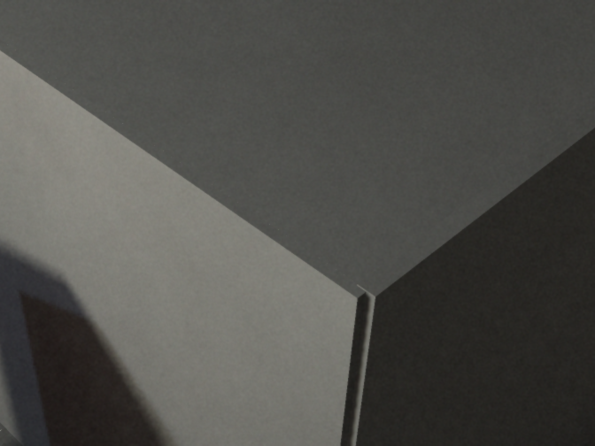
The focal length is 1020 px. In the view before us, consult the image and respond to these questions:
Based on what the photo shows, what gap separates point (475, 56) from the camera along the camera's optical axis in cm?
36.2

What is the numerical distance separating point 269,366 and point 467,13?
0.156 meters

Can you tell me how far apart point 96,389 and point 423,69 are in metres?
0.202

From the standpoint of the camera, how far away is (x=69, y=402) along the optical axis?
476 mm

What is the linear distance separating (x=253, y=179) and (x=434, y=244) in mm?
58

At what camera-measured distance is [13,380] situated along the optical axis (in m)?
0.523

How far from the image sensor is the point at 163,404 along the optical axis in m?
0.399

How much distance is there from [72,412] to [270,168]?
0.732ft

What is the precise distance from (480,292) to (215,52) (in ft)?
0.403

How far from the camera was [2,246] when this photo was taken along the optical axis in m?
0.442

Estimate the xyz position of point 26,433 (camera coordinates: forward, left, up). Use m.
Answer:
(0.551, 0.147, -0.114)

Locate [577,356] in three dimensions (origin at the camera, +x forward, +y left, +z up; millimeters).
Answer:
(468, -127, -61)

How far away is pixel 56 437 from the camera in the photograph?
0.517 metres

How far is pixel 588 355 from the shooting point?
48.2cm

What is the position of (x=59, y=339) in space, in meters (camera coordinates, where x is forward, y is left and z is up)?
(0.446, 0.104, -0.051)

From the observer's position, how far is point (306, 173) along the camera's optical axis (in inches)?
12.19

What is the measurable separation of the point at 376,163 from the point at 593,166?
85 mm

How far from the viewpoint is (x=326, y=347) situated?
0.294 meters
